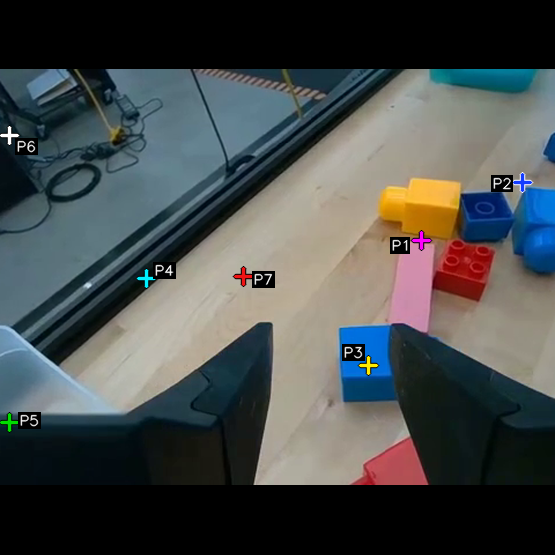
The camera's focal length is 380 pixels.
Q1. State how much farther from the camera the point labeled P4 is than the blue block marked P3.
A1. 10.2 centimeters

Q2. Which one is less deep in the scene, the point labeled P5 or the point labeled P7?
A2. the point labeled P5

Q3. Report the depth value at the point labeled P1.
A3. 28.4 centimeters

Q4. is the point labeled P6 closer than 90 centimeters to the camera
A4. no

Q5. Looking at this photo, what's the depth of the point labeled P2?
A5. 31.0 centimeters

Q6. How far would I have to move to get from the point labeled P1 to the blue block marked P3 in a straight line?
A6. 13.4 centimeters

